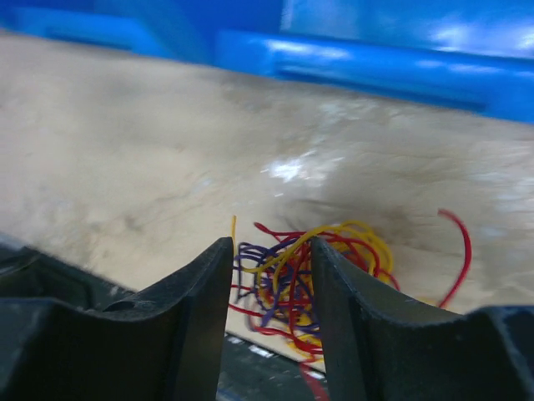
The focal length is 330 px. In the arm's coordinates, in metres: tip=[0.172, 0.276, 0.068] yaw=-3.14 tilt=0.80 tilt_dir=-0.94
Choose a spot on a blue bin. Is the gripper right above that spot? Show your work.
Blue bin: at (451, 53)
Going straight down, the gripper lands at: (319, 215)
Offset right in the picture ≈ 0.064 m
Offset up in the picture ≈ 0.075 m
Picture right, in the arm's axes = (cos(yaw), sin(yaw)) = (cos(-3.14), sin(-3.14)) = (-1.000, -0.002)
Picture up, in the arm's axes = (-sin(yaw), cos(yaw)) = (0.002, -1.000)
Move = offset right × picture right + offset up × picture up = 0.064 × (-1.000, -0.002) + 0.075 × (0.002, -1.000) = (-0.064, -0.075) m
New position = tip + move = (0.172, 0.276) + (-0.064, -0.075) = (0.108, 0.201) m
Length of the move = √((-0.064)² + (-0.075)²) = 0.099 m
Lined up (within 0.02 m)? 0.099 ≥ 0.02, so no
